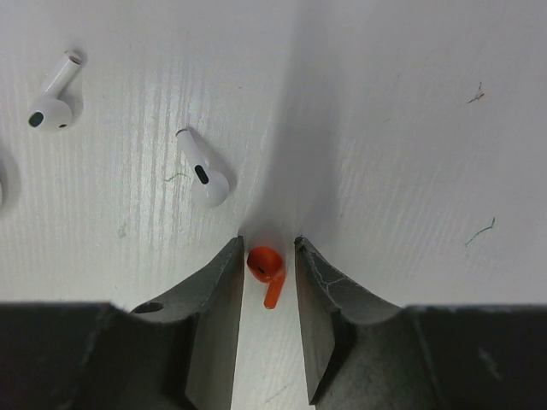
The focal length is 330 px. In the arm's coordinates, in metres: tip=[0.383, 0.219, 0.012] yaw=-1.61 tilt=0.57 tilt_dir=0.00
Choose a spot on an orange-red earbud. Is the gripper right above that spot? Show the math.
Orange-red earbud: at (265, 262)
Where the gripper would land: (269, 241)
Offset right in the image ≈ -0.002 m
Offset up in the image ≈ -0.008 m
Image right, in the arm's axes = (cos(yaw), sin(yaw)) = (cos(-1.61), sin(-1.61)) = (-0.039, -0.999)
Image up, in the arm's axes = (-sin(yaw), cos(yaw)) = (0.999, -0.039)
Move = offset right * image right + offset up * image up = -0.002 * (-0.039, -0.999) + (-0.008) * (0.999, -0.039) = (-0.008, 0.002) m
New position = tip + move = (0.383, 0.219) + (-0.008, 0.002) = (0.375, 0.221) m
Length of the move = sqrt((-0.008)^2 + 0.002^2) = 0.008 m
Lined up (within 0.02 m)? 0.008 < 0.02, so yes
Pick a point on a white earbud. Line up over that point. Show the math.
White earbud: at (49, 115)
Where the gripper would land: (269, 241)
Offset right in the image ≈ -0.080 m
Offset up in the image ≈ 0.056 m
Image right, in the arm's axes = (cos(yaw), sin(yaw)) = (cos(-1.61), sin(-1.61)) = (-0.039, -0.999)
Image up, in the arm's axes = (-sin(yaw), cos(yaw)) = (0.999, -0.039)
Move = offset right * image right + offset up * image up = -0.080 * (-0.039, -0.999) + 0.056 * (0.999, -0.039) = (0.059, 0.078) m
New position = tip + move = (0.383, 0.219) + (0.059, 0.078) = (0.442, 0.297) m
Length of the move = sqrt(0.059^2 + 0.078^2) = 0.098 m
Lined up to begin with (within 0.02 m)? 0.098 >= 0.02, so no
